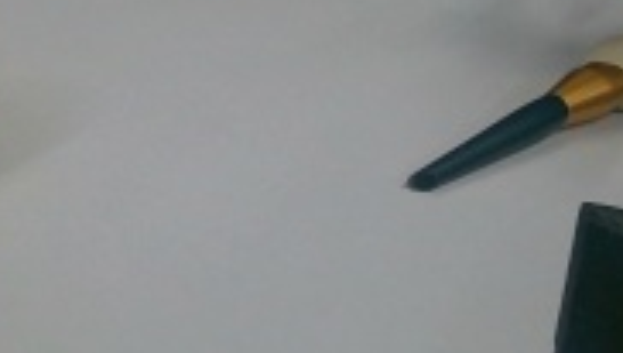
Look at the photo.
<question>The point at (487, 53) vs the point at (56, 90): is the first one nearer the camera? Reply YES or NO.</question>
<answer>NO.</answer>
<question>please estimate depth for the point at (100, 296)</question>
<answer>Around 23.5 cm.</answer>
<question>Determine whether the brush @ (535, 118) is positioned at a distance of less than 50 cm from the camera. Reply YES or NO.</question>
<answer>YES.</answer>
